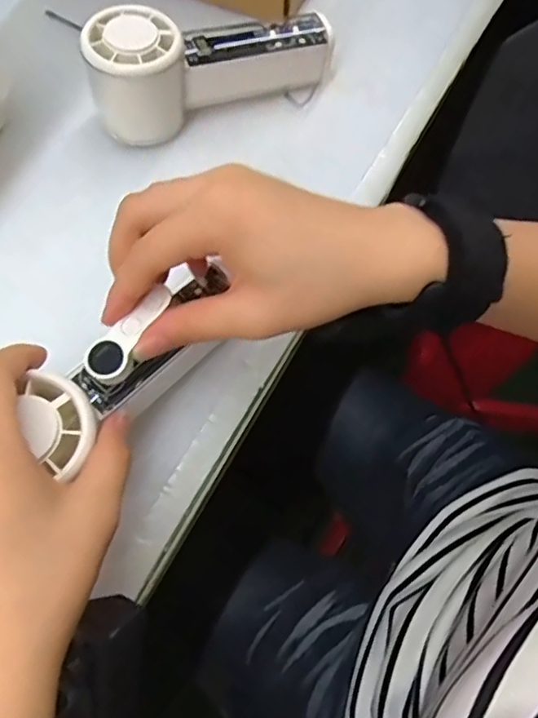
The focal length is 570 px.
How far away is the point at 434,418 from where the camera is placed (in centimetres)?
53.3

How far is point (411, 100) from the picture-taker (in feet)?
1.27

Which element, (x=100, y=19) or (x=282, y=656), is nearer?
(x=100, y=19)

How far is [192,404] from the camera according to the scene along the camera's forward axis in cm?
29.4

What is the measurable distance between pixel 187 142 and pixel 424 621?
0.34 meters

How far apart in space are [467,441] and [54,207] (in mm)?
375

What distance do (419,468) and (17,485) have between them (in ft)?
1.21

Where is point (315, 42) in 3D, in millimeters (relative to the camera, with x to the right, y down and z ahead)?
(30, -202, 362)

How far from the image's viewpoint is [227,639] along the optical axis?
17.92 inches

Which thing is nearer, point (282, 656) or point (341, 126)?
point (341, 126)

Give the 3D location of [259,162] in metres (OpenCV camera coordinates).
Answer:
(-0.006, -0.128, 0.369)

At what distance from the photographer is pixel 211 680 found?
460 mm

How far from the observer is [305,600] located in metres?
0.47

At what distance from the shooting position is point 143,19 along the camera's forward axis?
0.33 m

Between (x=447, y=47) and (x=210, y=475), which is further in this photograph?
(x=447, y=47)

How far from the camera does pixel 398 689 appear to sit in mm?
346

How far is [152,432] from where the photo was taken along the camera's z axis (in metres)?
0.29

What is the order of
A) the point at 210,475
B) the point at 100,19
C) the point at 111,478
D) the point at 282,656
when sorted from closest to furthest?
1. the point at 111,478
2. the point at 210,475
3. the point at 100,19
4. the point at 282,656

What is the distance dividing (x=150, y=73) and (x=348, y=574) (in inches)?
16.57

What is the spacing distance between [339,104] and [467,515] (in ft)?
1.04

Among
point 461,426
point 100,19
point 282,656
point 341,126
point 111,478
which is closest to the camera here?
point 111,478

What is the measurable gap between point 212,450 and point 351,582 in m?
0.26

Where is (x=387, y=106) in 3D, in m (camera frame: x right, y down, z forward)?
(0.081, -0.172, 0.387)
